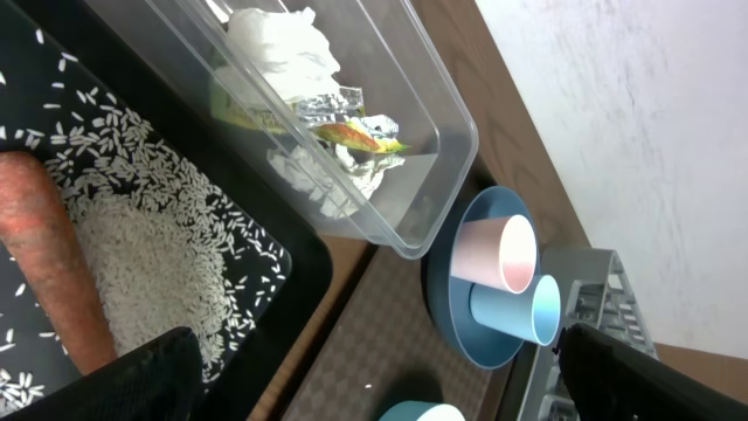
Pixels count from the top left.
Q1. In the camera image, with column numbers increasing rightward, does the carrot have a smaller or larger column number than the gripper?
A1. Smaller.

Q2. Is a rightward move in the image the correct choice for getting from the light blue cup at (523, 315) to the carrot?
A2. No.

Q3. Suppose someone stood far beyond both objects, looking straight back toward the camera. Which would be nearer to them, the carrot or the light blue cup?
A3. The light blue cup.

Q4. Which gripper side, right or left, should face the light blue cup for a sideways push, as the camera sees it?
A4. Right.

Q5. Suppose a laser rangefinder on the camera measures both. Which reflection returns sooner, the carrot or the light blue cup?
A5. The carrot.

